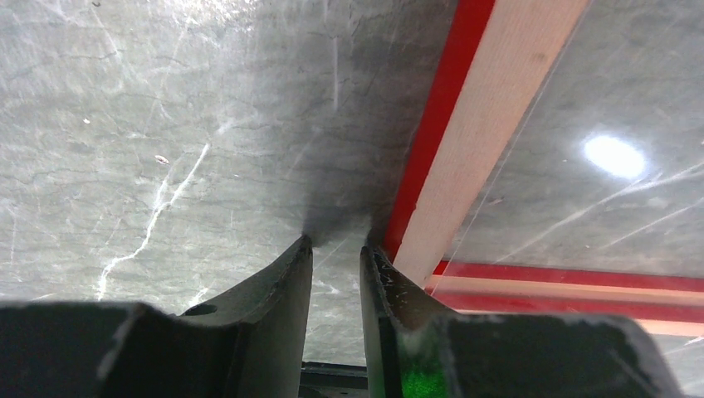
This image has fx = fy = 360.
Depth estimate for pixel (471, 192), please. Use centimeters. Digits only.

11.2

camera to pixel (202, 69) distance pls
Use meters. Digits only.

0.092

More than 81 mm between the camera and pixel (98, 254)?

yep

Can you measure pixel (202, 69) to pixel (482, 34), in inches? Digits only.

2.7

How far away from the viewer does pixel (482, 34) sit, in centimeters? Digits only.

7.7

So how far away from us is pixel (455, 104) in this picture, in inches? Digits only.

3.5

